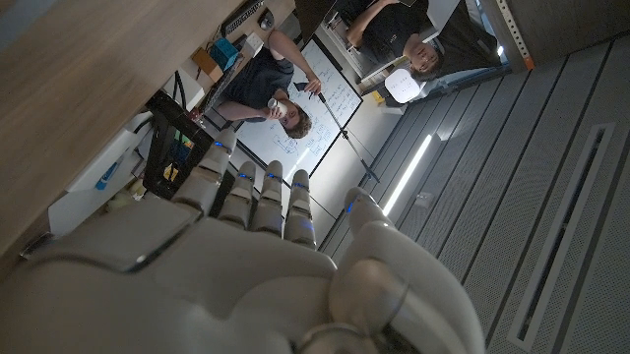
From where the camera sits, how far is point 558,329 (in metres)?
0.80

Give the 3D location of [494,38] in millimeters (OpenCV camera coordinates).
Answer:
(1595, -1151, 1893)

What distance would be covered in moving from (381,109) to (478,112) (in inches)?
45.71

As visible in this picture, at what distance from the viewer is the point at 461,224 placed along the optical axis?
4.543ft

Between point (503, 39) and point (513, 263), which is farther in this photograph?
point (503, 39)

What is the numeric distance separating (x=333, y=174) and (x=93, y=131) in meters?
2.25

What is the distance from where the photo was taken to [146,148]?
0.66 m

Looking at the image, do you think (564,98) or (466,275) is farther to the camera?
(564,98)

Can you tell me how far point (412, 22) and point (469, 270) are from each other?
5.472ft

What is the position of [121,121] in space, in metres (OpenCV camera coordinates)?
(-0.321, -0.095, 0.370)

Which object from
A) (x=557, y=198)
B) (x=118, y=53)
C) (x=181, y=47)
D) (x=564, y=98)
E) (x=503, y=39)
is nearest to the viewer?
(x=118, y=53)

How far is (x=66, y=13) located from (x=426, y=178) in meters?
2.06

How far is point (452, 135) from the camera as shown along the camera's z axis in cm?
193.7

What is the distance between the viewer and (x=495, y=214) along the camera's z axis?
126.5 centimetres

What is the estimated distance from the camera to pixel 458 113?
6.786 feet

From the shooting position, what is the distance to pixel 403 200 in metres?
1.86

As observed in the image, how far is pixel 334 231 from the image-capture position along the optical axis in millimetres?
2437

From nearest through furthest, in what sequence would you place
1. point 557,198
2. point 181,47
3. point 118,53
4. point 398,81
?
point 118,53 < point 181,47 < point 557,198 < point 398,81

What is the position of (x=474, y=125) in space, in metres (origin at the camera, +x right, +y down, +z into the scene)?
(1.362, -0.437, 1.810)

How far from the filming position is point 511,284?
1031mm

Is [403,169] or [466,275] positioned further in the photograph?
[403,169]

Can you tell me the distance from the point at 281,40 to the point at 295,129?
504mm

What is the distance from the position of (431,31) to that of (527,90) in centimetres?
80.2
